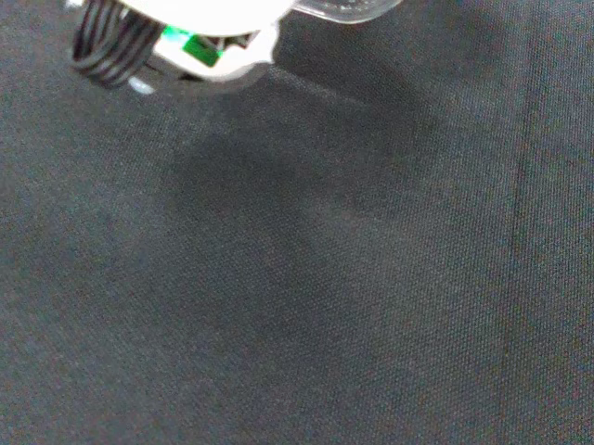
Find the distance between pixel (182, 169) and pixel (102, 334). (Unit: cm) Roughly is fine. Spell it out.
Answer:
Four centimetres
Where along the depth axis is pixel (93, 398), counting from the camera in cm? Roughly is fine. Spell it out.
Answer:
Eleven centimetres
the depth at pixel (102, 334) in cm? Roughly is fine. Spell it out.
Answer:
Twelve centimetres
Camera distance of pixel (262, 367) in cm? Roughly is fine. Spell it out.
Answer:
Twelve centimetres
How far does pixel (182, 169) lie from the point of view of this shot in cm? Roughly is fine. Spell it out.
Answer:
Thirteen centimetres
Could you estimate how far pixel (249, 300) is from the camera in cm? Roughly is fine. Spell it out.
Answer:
Twelve centimetres
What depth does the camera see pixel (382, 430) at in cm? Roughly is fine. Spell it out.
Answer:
Eleven centimetres
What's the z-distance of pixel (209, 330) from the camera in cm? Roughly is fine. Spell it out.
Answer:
Twelve centimetres
